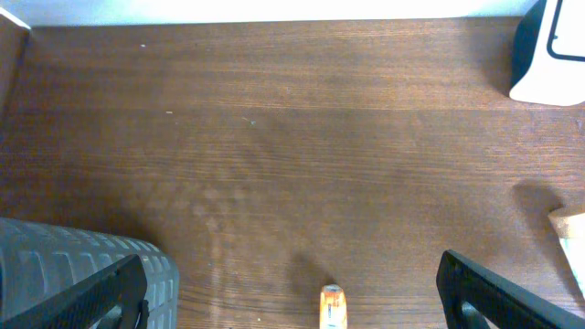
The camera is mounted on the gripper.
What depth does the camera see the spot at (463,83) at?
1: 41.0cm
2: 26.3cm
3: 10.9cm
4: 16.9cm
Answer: 1
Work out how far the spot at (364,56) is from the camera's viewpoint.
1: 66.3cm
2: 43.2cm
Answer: 2
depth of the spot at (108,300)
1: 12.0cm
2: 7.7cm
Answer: 2
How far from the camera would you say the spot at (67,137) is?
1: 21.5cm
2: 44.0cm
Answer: 2
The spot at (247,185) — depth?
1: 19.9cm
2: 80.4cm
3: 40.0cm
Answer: 3
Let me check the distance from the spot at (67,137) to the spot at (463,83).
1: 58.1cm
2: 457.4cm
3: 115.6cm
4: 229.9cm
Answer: 1
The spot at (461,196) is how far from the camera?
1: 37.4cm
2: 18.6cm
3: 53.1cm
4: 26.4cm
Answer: 1
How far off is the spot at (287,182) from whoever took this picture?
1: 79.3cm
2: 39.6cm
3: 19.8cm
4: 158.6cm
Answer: 2
